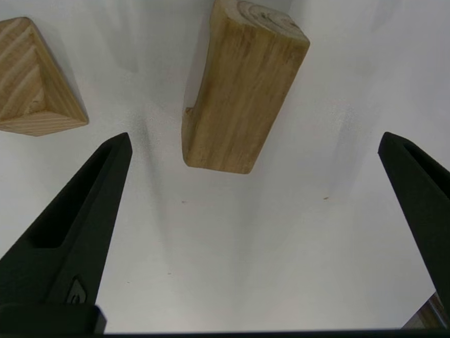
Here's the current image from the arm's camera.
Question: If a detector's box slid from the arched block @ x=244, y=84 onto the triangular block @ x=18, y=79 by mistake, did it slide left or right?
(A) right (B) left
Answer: (B)

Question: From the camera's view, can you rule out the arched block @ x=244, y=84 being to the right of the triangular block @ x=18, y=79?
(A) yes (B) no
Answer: (B)

